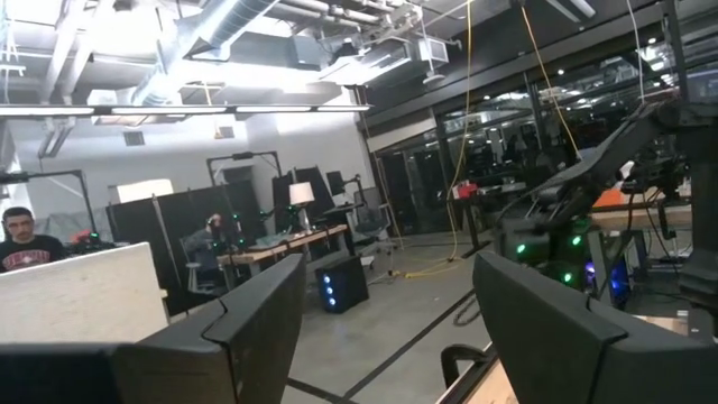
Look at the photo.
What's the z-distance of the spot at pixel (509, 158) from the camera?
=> 4.70 m
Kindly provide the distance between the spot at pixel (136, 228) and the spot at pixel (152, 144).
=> 1.21 m
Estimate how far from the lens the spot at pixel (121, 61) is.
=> 3.65 m
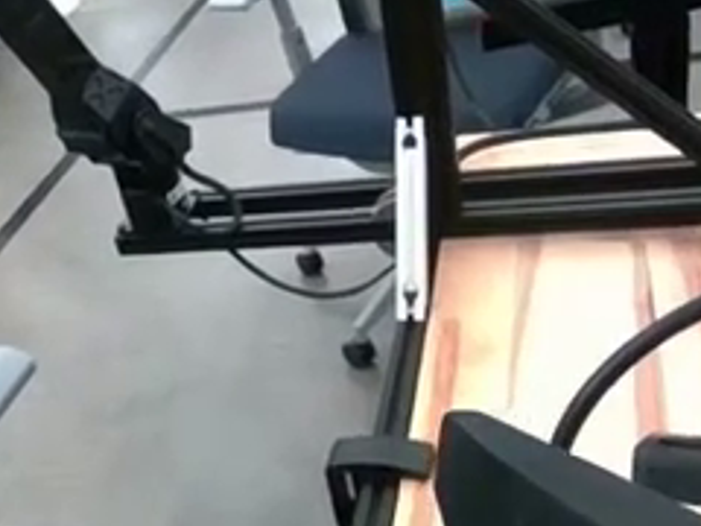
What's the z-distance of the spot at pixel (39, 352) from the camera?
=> 2.36 m
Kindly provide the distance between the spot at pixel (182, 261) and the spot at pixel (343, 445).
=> 2.10 m
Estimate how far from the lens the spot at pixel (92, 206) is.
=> 3.07 m
